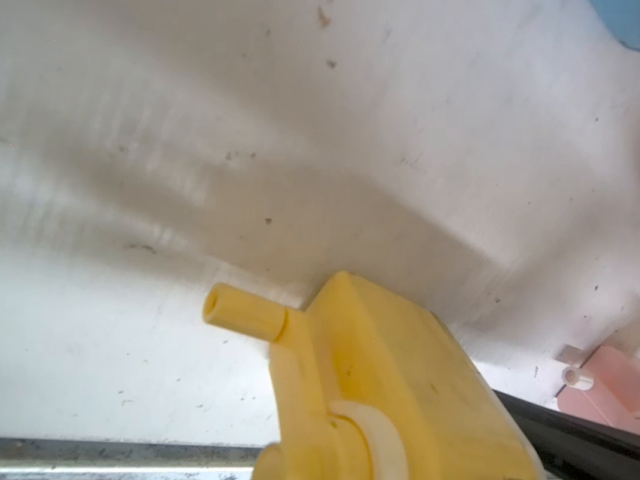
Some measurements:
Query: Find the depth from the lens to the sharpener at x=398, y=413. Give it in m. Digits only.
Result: 0.086
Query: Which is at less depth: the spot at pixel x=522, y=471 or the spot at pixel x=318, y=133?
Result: spot at pixel x=522, y=471
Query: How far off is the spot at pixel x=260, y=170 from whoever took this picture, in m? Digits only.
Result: 0.115
